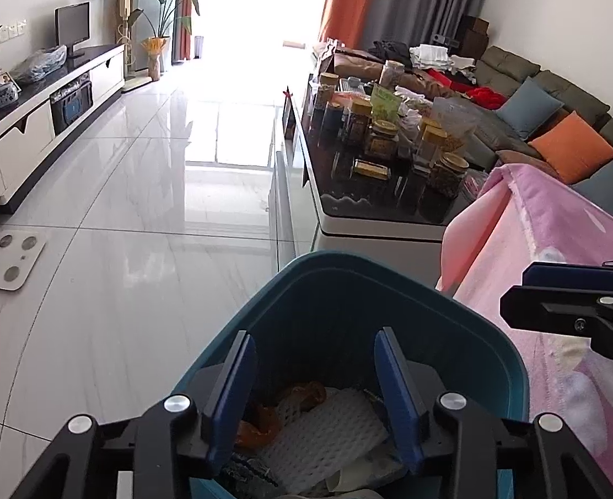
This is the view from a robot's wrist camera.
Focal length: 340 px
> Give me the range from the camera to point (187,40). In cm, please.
Point (187,40) sits about 277.4 centimetres away.
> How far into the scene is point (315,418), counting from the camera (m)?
0.265 metres.
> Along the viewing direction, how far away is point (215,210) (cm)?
It's roughly 135.6 centimetres from the lens.
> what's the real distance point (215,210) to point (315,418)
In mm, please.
That's roughly 1195 millimetres.
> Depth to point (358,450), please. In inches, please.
9.2 inches, roughly.
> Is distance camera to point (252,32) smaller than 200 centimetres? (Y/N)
N
